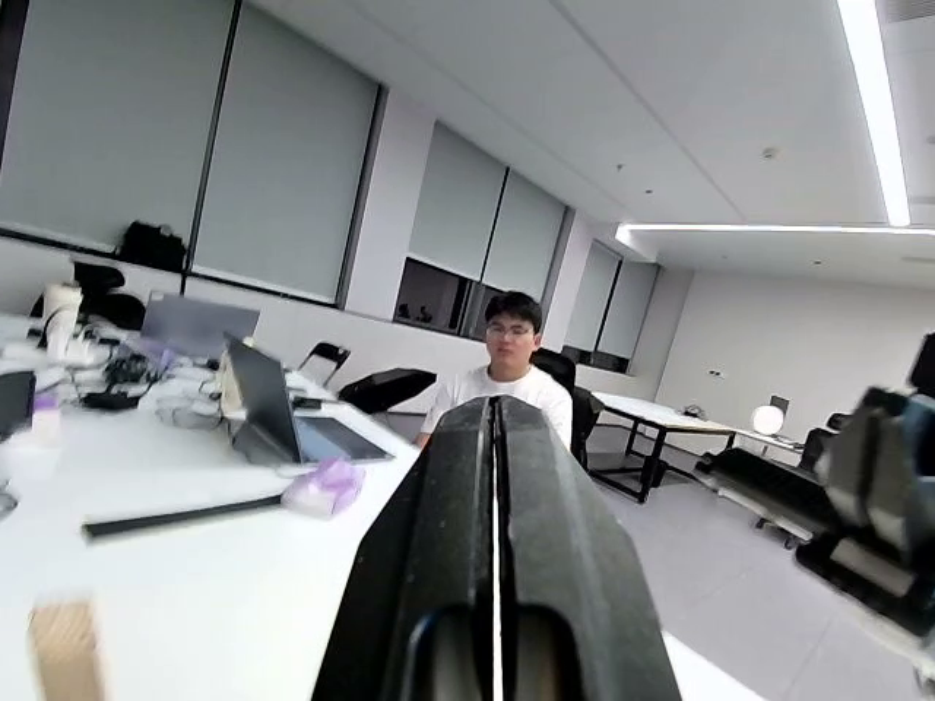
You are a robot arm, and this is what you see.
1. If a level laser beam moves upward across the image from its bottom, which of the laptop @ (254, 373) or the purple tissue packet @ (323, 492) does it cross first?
the purple tissue packet
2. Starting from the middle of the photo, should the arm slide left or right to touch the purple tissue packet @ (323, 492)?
left
